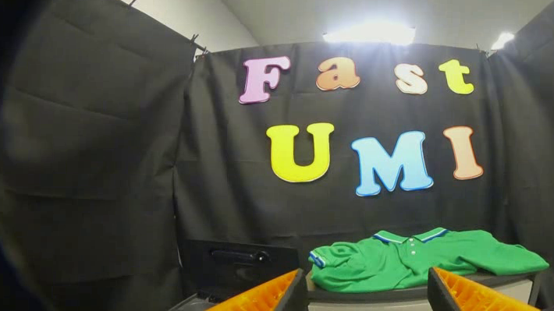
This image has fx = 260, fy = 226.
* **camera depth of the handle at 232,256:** 61.8 centimeters
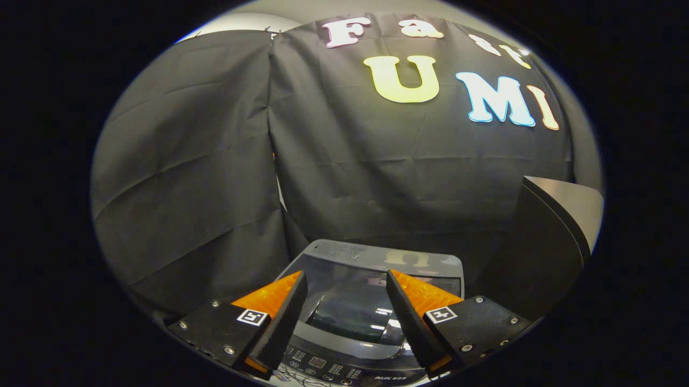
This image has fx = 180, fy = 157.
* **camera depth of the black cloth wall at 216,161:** 49.5 centimeters
